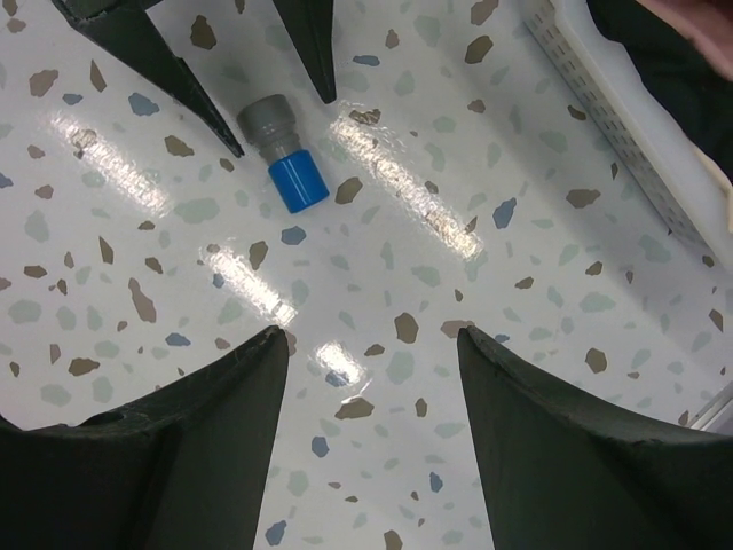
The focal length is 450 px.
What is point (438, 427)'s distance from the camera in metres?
0.317

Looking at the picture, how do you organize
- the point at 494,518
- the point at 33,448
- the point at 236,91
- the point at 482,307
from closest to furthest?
the point at 33,448 → the point at 494,518 → the point at 236,91 → the point at 482,307

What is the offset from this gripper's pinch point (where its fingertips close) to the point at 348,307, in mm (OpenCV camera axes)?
(-16, -1, 152)

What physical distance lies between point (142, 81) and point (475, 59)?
207 mm

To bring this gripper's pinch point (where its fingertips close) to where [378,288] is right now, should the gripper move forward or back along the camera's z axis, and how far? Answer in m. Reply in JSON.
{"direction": "forward", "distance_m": 0.151}

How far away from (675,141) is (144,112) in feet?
0.942

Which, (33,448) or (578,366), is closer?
(33,448)

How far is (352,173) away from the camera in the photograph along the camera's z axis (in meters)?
0.288

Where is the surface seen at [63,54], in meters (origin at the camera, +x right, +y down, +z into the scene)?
(-0.189, -0.138, 0.269)

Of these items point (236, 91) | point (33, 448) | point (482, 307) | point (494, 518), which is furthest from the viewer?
point (482, 307)

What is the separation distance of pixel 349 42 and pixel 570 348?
9.82 inches

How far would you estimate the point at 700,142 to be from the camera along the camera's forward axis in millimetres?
185

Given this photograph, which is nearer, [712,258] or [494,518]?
[494,518]

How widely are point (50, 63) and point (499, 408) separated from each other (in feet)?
1.058

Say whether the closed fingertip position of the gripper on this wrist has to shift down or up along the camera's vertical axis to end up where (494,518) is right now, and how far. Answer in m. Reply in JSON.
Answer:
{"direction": "down", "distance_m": 0.041}

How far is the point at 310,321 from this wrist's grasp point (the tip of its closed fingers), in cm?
15.8

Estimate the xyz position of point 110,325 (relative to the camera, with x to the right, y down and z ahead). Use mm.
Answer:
(-175, 29, 295)

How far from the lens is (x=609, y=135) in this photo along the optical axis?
27.8cm

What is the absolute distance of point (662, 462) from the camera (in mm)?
47

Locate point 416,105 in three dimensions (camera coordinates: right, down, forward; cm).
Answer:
(2.6, -11.1, 28.4)

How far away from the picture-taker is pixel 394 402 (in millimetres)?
313

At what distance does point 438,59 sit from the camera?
0.920 feet

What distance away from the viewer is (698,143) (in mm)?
185

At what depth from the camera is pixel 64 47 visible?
269mm

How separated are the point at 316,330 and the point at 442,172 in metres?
0.133

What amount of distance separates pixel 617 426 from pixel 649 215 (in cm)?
28.1
